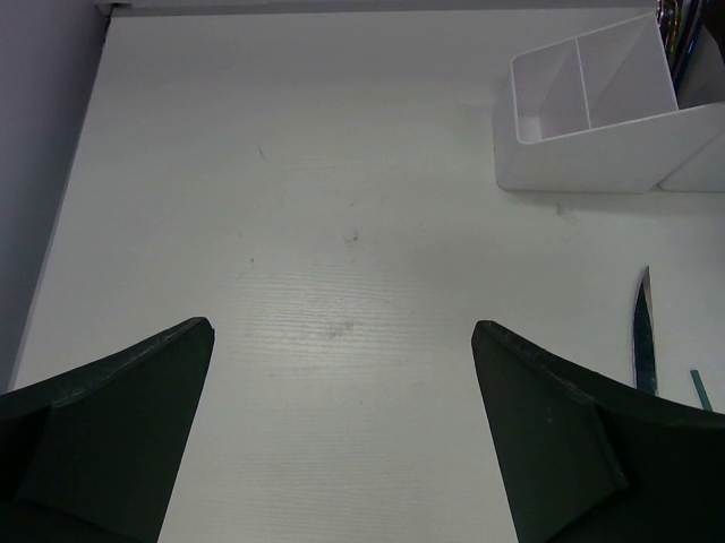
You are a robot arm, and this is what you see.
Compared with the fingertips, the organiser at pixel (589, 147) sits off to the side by 18.6 cm right.
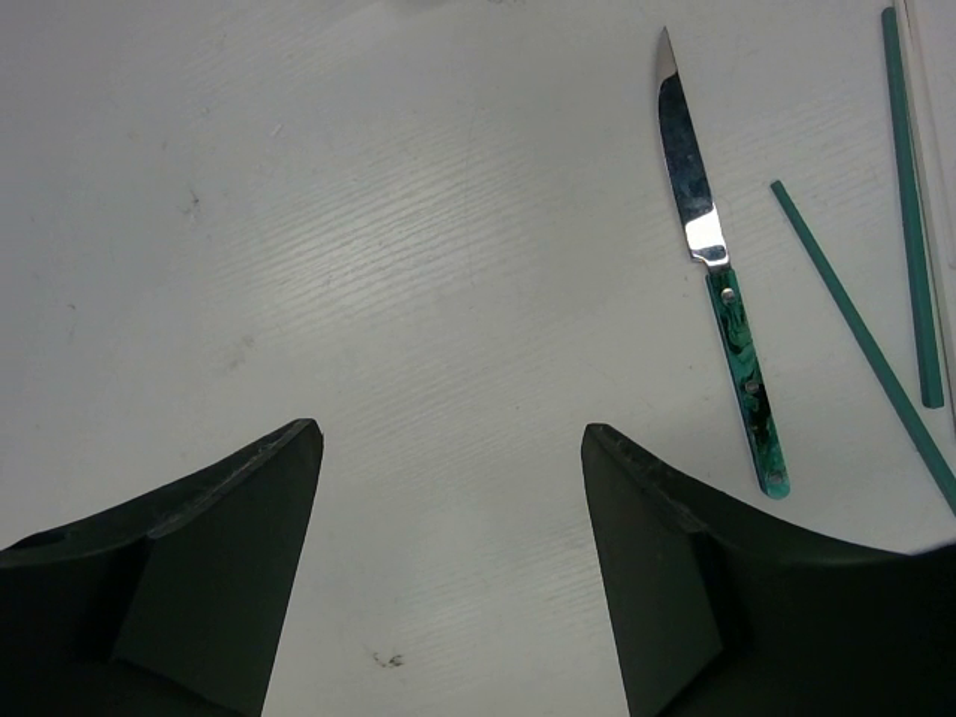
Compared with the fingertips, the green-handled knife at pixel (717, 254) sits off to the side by 12.6 cm right.
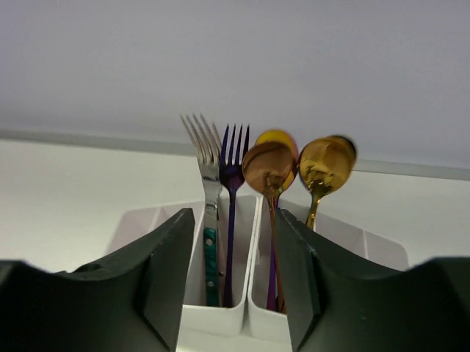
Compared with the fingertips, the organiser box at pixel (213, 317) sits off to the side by 1.4 cm left.
